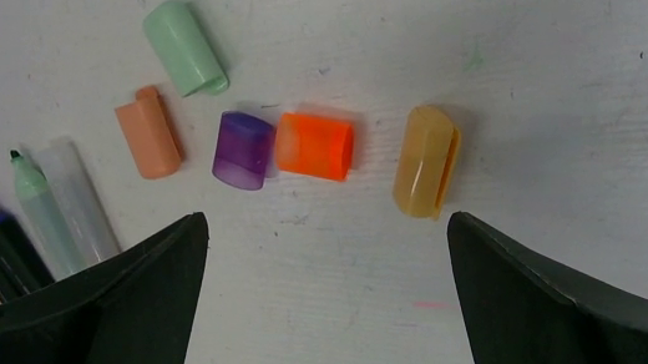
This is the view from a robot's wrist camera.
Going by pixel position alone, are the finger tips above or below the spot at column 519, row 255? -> above
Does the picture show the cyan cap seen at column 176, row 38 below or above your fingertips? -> above
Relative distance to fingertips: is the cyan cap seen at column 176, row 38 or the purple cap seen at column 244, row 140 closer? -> the purple cap
